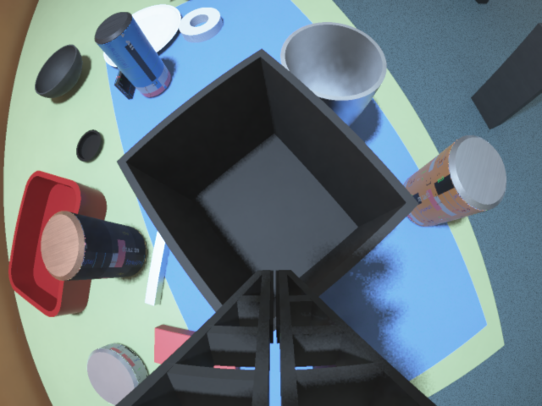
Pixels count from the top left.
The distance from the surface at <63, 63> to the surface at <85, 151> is 23.1 centimeters.
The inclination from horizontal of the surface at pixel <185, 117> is 90 deg.
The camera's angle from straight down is 12 deg.
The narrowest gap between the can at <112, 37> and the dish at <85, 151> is 8.6 centimeters.
